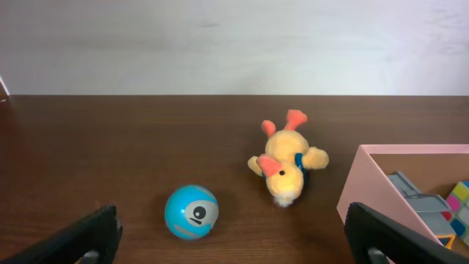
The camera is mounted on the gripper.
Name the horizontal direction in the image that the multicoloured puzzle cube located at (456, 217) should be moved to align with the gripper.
left
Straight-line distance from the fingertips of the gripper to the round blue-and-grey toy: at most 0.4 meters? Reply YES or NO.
YES
